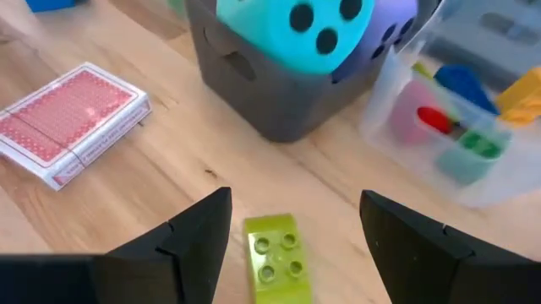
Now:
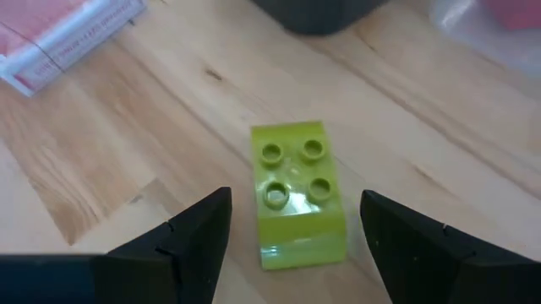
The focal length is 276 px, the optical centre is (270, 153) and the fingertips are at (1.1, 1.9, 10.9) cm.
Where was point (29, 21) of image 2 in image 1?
[66, 132]
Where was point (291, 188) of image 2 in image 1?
[277, 270]
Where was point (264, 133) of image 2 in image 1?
[254, 224]
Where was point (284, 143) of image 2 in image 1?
[271, 237]
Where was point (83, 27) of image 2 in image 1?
[107, 134]
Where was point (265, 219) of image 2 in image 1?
[260, 292]
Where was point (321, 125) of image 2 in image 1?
[292, 218]
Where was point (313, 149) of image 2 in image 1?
[289, 240]
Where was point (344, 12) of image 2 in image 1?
[302, 123]
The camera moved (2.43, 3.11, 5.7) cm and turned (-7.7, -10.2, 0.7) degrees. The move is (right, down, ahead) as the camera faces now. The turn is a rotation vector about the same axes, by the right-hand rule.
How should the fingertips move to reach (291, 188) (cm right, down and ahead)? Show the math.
In image 1: (277, 270)
Lens distortion: small
With the camera's turn undone = (277, 270) rotated by (7.7, 10.2, -0.7) degrees = (327, 230)
Shift in y = 230 - 188 = 42 px
Pixels from centre = 230 - 153 = 77 px
Depth = (focal length * move down - pixels from centre * move ahead) / shift = (276 * 3.11 - 77 * 5.7) / 42 = (858.36 - 438.9) / 42 = 419.46 / 42 = 10.0 cm
Right of the camera = (x - centre x) * depth / focal length = (291 - 270) * 10.0 / 276 = 0.8 cm
Down from the camera = (y - centre y) * depth / focal length = (188 - 153) * 10.0 / 276 = 1.3 cm
Offset = (right, down, depth) - fingertips = (0.8, 1.3, 10.0) - (1.1, 1.9, 10.9) = (-0.3, -0.6, -0.9) cm
Between the fingers? yes
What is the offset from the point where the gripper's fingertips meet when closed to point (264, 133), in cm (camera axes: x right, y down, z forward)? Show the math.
In image 1: (254, 224)
Lens distortion: small
With the camera's turn undone = (254, 224) rotated by (7.7, 10.2, -0.7) degrees = (304, 186)
Shift in y = 186 - 133 = 53 px
Pixels from centre = 186 - 153 = 33 px
Depth = (focal length * move down - pixels from centre * move ahead) / shift = (276 * 3.11 - 33 * 5.7) / 53 = (858.36 - 188.1) / 53 = 670.26 / 53 = 12.6 cm
Right of the camera = (x - centre x) * depth / focal length = (264 - 270) * 12.6 / 276 = -0.3 cm
Down from the camera = (y - centre y) * depth / focal length = (133 - 153) * 12.6 / 276 = -0.9 cm
Offset = (right, down, depth) - fingertips = (-0.3, -0.9, 12.6) - (1.1, 1.9, 10.9) = (-1.4, -2.8, 1.7) cm
Between the fingers? no
